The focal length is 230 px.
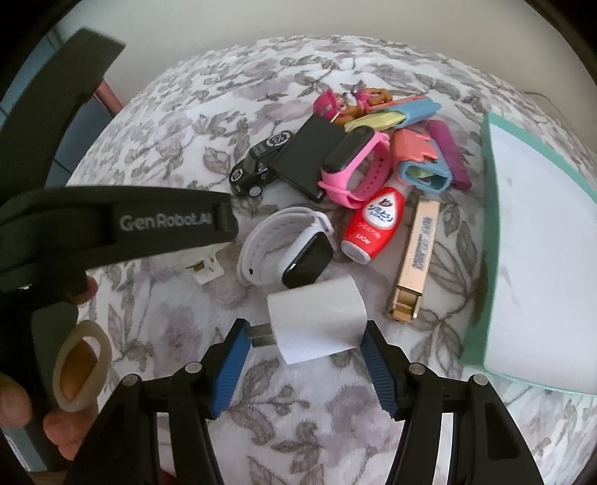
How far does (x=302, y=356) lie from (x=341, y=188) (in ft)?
0.31

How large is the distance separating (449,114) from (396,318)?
0.23m

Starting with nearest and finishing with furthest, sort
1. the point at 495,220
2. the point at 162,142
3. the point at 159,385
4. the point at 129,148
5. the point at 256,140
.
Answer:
the point at 159,385
the point at 495,220
the point at 256,140
the point at 162,142
the point at 129,148

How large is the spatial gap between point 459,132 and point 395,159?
0.418ft

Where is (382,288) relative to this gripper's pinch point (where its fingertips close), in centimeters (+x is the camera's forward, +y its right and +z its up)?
(0.9, 4.9, 2.0)

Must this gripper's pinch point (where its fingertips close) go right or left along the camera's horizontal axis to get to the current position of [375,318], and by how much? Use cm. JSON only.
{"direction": "right", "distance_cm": 4.3}

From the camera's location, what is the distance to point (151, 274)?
175 millimetres

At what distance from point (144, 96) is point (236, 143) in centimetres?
52.0

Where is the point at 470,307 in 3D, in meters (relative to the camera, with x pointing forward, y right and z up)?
(0.121, 0.112, -0.030)

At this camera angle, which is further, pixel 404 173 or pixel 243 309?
pixel 243 309

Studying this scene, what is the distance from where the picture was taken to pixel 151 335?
15.6 cm

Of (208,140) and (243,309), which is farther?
(208,140)

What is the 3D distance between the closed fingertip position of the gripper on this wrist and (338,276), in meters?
0.04

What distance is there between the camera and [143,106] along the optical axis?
13.75 inches

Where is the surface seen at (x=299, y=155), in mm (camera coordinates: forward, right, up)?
(136, -2, 69)

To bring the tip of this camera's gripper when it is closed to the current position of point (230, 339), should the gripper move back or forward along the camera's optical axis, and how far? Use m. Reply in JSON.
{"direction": "back", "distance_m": 0.036}

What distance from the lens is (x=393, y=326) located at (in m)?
0.13

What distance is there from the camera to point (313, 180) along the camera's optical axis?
0.14 metres

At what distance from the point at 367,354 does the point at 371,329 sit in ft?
0.04

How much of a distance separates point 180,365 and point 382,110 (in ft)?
0.84

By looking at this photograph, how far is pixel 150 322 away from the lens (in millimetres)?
160

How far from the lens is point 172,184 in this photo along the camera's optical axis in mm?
207

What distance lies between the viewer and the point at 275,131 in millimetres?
202

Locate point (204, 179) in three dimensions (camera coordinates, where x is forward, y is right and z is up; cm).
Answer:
(19.7, -9.5, 8.1)

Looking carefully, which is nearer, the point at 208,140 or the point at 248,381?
the point at 248,381

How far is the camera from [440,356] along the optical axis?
116mm

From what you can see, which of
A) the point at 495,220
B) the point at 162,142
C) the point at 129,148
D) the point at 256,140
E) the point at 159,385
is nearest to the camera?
the point at 159,385
